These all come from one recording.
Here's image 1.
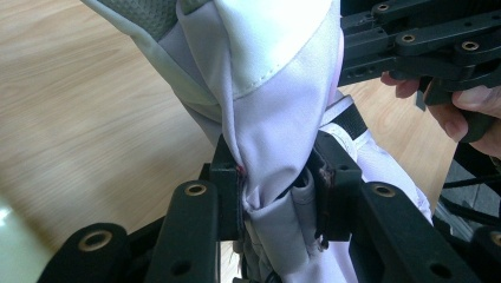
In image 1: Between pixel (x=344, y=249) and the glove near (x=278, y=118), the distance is 5.6 cm.
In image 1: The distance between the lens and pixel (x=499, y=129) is 15.9 cm.
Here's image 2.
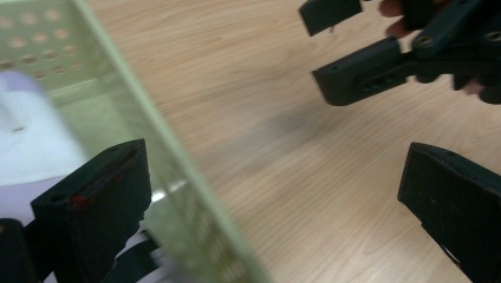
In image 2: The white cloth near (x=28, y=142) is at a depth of 13.9 cm.
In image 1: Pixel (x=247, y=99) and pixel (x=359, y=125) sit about 6.4 cm from each other.
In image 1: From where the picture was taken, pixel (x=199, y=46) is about 7.5 cm away.
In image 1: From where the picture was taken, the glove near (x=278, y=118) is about 7.8 cm away.
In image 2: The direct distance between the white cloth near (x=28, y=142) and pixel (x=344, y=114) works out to 28.0 cm.
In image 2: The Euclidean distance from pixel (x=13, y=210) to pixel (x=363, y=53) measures 18.0 cm.
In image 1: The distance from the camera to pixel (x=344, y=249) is 9.4 cm.
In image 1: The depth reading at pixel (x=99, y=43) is 27.0 cm.
